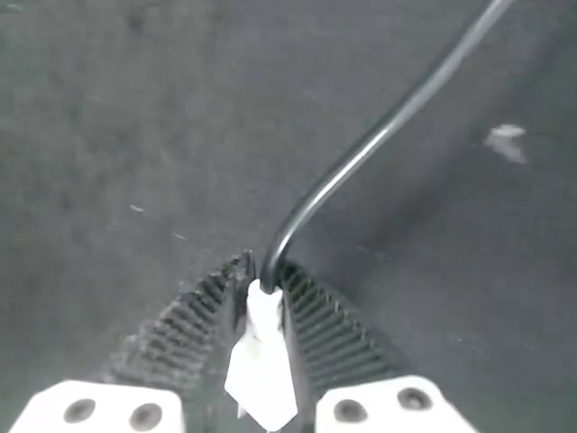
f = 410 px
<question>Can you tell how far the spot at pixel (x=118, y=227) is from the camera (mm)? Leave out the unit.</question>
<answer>147</answer>
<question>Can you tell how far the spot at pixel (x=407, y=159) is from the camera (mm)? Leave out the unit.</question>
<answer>138</answer>
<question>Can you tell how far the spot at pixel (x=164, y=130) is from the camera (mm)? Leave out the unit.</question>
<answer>138</answer>
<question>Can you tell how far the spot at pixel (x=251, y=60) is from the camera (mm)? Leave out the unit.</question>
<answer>132</answer>
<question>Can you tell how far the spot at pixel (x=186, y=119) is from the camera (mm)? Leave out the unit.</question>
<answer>137</answer>
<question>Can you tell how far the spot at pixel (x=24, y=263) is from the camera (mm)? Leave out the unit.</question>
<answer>151</answer>
